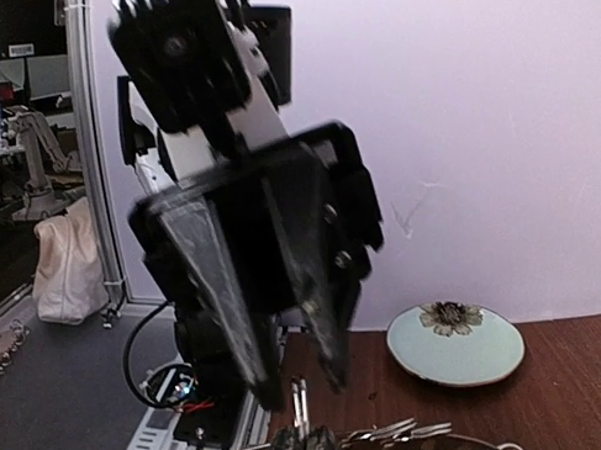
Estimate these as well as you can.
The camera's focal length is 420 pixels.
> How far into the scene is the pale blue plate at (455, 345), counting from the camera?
Estimated at 55.8 cm.
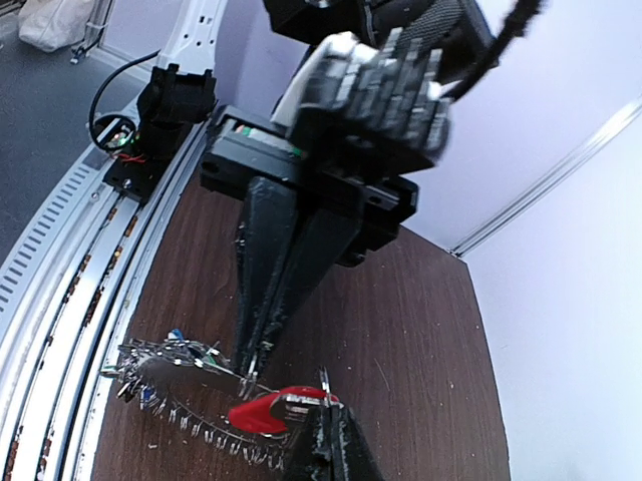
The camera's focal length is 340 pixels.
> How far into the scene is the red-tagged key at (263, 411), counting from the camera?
Estimated at 10.6 cm.
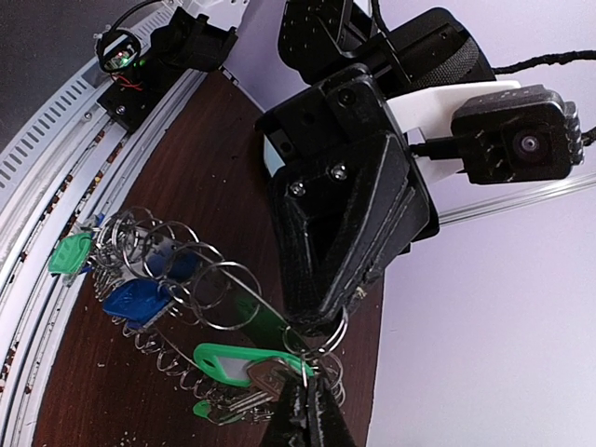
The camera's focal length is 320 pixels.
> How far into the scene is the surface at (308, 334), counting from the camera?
Estimated at 9.5 cm.
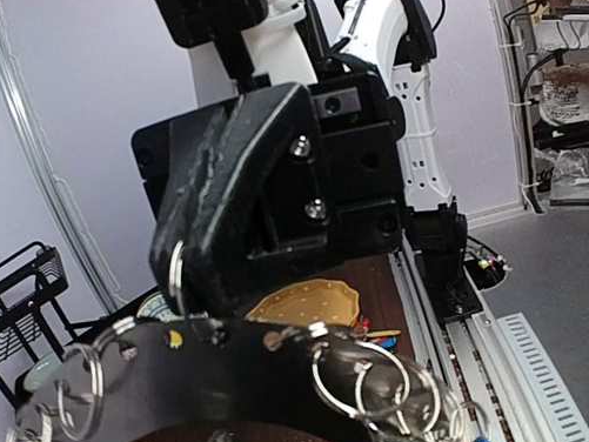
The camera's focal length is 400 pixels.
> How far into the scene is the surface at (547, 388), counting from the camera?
Estimated at 35.1 cm.
